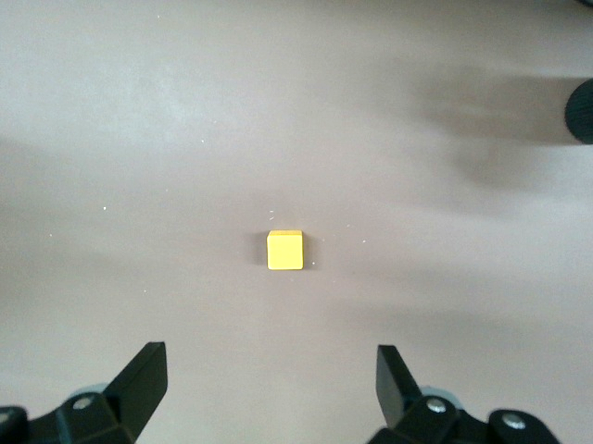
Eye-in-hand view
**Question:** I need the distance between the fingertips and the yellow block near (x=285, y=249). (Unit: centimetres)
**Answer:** 35.8 centimeters.

